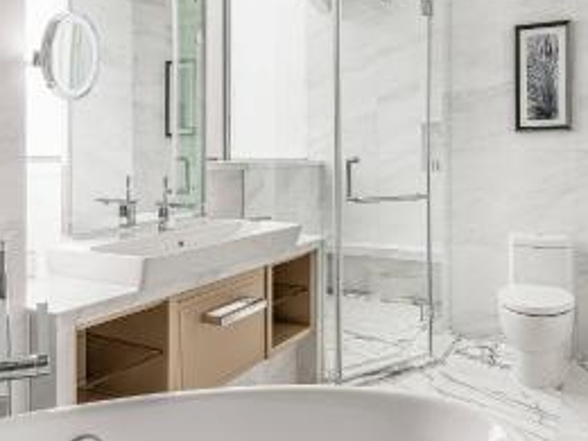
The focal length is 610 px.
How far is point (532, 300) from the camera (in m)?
3.00
